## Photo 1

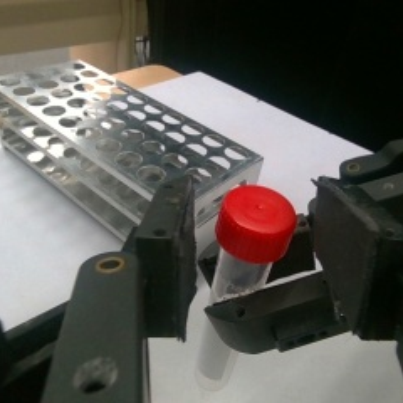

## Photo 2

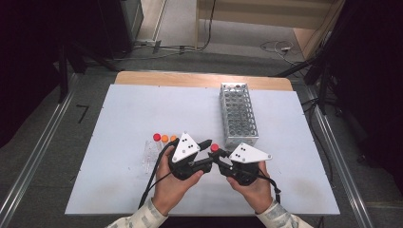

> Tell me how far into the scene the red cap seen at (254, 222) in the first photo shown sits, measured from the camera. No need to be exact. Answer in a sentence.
Along the camera's viewing axis, the red cap seen at (254, 222) in the first photo shown is 93 millimetres out.
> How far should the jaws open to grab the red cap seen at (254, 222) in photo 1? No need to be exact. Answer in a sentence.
From the image, the width of the red cap seen at (254, 222) in photo 1 is estimated at 19 millimetres.
